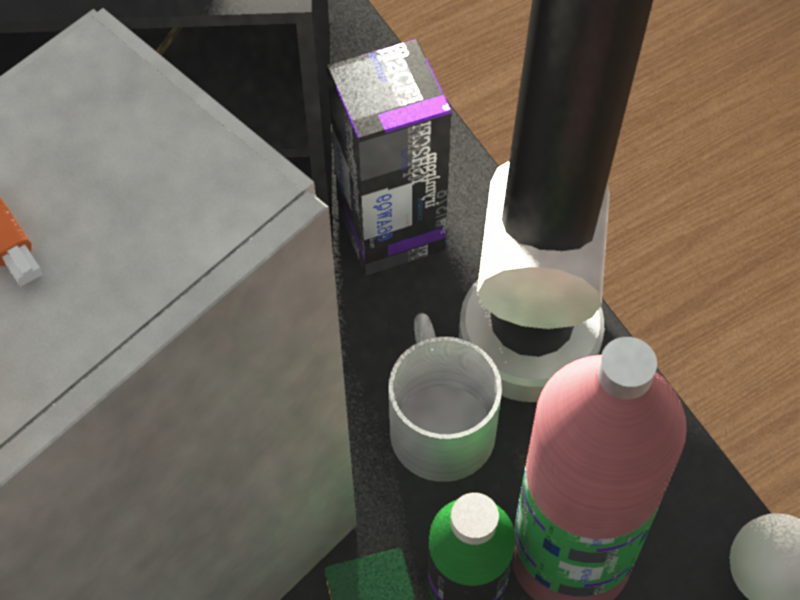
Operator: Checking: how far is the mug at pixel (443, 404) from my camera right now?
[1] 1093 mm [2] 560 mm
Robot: 1
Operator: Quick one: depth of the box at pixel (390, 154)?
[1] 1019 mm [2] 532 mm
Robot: 1
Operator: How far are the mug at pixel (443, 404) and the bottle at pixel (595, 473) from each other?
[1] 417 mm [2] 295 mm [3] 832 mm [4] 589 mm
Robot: 2
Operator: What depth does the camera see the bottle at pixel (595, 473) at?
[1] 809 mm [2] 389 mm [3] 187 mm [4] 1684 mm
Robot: 1
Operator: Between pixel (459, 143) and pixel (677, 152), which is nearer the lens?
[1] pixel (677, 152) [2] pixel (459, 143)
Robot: 2
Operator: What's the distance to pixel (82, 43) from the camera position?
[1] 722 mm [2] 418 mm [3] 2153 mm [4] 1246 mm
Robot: 1
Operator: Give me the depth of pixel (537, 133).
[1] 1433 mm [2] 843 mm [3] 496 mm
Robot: 2
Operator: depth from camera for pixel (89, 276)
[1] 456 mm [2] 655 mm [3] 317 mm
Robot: 2
